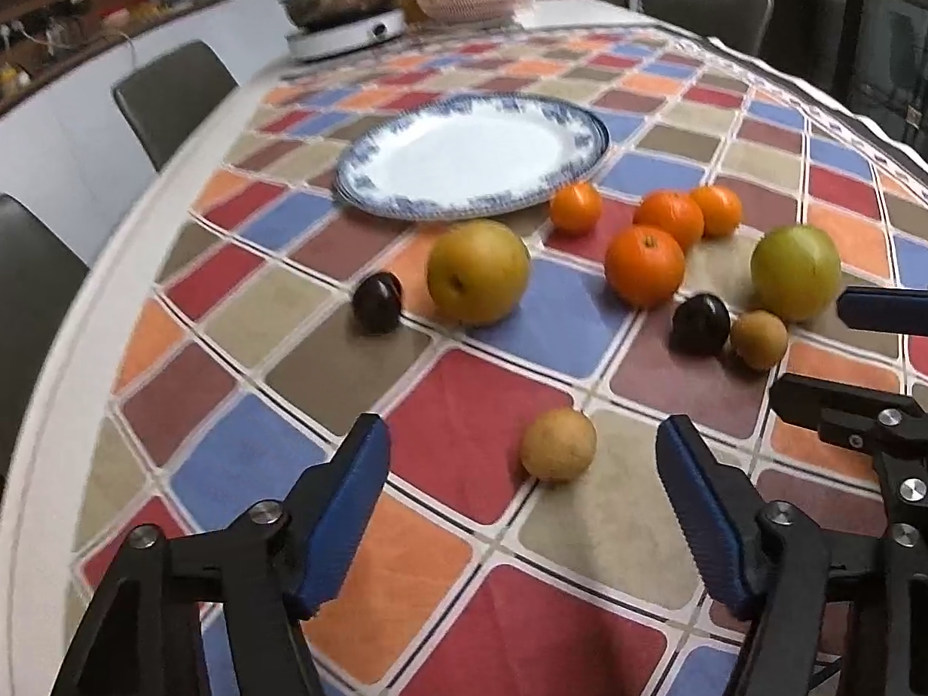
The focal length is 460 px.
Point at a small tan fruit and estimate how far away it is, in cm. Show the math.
Location: (559, 444)
Opposite edges: (520, 446), (596, 446)
Size in pixels = 596 - 520 = 76 px
True size ≈ 2.7 cm
Distance from the camera = focal length · true size / size in pixels = 460 · 2.7 / 76 = 16.3 cm
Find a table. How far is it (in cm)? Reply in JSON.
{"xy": [566, 642], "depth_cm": 12.1}
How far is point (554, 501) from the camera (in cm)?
15.9
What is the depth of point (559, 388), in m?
0.20
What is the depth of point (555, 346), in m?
0.21
